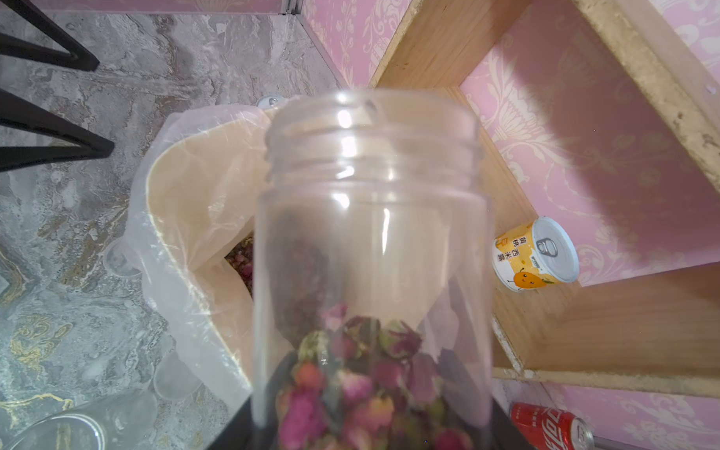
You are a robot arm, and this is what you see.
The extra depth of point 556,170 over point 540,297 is 0.057 metres.
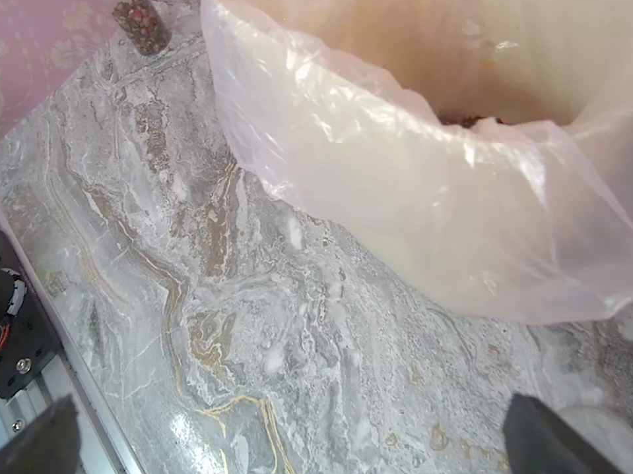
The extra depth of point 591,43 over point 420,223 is 0.122 metres.
